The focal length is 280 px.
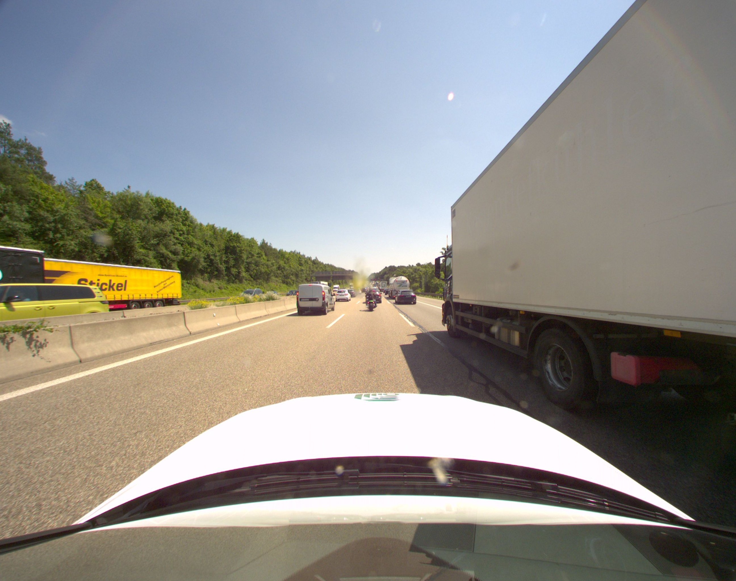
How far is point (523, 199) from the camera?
419 cm

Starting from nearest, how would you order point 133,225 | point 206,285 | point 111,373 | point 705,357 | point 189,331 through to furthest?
point 705,357
point 111,373
point 189,331
point 133,225
point 206,285

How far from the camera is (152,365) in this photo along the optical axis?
5.73 m

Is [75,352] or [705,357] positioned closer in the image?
[705,357]

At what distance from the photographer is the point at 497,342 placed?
17.0 ft

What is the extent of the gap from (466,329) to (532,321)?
2735 mm

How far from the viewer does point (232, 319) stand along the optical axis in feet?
41.3

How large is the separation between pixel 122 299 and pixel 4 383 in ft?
28.1

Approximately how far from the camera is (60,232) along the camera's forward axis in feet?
106

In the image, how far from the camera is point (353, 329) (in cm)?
1052

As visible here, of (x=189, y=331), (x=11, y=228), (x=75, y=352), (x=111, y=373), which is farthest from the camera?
(x=11, y=228)

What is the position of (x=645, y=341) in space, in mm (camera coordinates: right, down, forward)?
(2659, 508, 2685)

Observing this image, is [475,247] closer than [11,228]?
Yes

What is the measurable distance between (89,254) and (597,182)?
48784mm

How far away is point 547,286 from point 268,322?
11.9m

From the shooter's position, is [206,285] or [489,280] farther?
[206,285]

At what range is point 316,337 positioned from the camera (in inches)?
353

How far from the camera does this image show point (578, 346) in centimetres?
316

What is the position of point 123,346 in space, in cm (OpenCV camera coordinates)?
(-635, 145, 700)

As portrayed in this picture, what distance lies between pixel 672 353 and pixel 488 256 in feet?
9.95

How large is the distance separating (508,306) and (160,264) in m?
56.4

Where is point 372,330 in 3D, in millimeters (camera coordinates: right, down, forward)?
(-38, 1521, 10096)

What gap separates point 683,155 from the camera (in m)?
2.01
